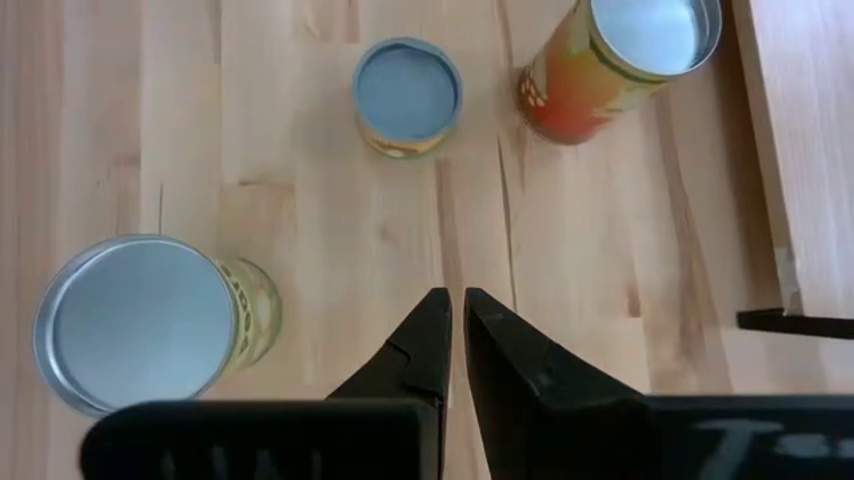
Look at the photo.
[INFO] the blue-topped can at (406, 92) width (real): 0.06 m
[INFO] farther of the orange can at (621, 54) and the large can at (147, 320): the orange can
